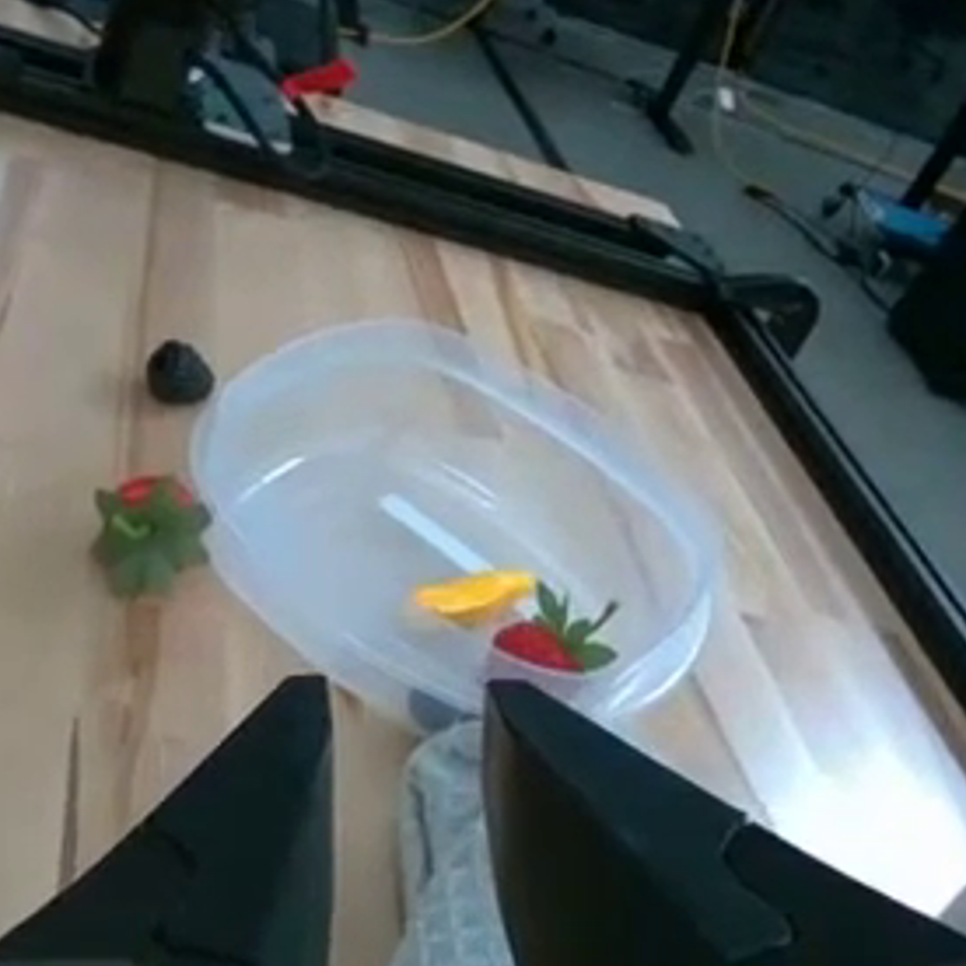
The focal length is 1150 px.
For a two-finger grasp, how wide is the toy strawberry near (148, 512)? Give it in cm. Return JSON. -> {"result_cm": 3.0}
